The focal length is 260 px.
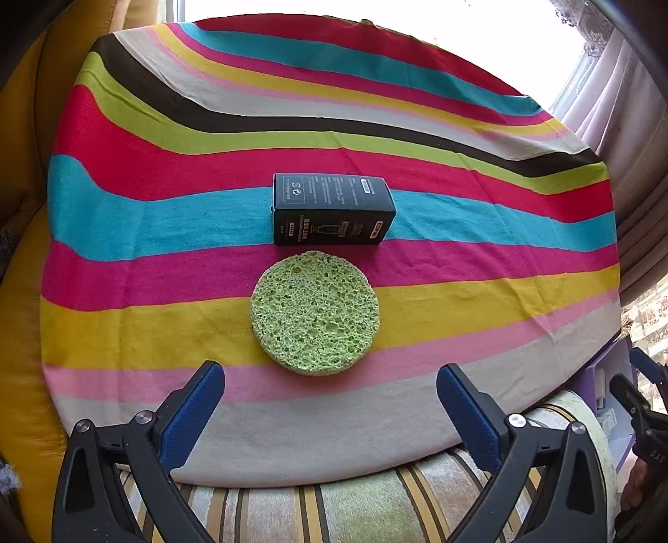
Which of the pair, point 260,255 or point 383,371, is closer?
point 383,371

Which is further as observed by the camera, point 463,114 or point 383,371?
point 463,114

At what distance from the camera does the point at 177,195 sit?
193 mm

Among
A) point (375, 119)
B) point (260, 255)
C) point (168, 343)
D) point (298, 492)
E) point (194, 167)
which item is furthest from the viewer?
point (375, 119)

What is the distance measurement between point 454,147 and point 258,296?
0.377m

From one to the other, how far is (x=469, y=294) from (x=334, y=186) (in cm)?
14.0

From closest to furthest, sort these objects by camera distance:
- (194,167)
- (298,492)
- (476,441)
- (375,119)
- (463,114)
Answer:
(476,441) → (298,492) → (194,167) → (375,119) → (463,114)

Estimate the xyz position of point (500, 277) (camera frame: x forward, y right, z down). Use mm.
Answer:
(210, 166, -11)

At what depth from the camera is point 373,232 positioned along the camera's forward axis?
18.3 cm

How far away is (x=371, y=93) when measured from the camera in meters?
0.364

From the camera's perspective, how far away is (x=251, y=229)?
18.8cm

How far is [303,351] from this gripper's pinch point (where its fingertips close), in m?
0.017

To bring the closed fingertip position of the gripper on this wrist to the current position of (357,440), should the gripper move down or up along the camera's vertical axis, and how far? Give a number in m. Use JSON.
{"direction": "down", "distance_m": 0.056}

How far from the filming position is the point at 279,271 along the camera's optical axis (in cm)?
15.8

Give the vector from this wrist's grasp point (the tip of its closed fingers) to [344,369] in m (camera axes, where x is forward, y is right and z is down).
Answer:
(0.011, 0.009, 0.011)

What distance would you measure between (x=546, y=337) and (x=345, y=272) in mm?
223

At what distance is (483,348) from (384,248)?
115 millimetres

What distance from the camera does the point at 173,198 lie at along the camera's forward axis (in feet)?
0.628

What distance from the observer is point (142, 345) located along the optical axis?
0.135 metres

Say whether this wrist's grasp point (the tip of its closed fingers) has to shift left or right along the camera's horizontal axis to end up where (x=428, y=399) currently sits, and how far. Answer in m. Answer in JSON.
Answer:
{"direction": "right", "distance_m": 0.067}

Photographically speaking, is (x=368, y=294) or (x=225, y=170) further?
(x=225, y=170)

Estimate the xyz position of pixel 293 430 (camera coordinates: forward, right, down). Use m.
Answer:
(0.132, -0.021, 0.082)

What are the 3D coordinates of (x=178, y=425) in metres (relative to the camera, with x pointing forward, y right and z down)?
(0.067, -0.050, 0.045)

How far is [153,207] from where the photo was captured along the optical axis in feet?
0.601

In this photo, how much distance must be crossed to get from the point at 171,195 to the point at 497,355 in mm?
316

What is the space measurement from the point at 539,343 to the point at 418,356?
5.82 inches

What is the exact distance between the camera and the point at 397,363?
161 millimetres
